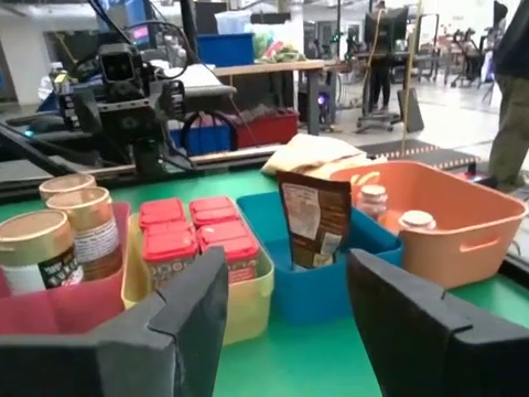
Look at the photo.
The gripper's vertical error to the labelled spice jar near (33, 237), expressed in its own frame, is 6.8 cm down.
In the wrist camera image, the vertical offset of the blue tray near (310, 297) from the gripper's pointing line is 13.2 cm down.
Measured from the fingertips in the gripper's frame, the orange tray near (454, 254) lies 17.4 cm to the right, 10.5 cm down and 19.4 cm forward.
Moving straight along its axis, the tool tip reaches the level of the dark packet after 24.5 cm.
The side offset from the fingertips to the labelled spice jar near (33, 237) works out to 18.3 cm to the left.
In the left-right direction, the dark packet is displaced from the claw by 5.0 cm to the right.
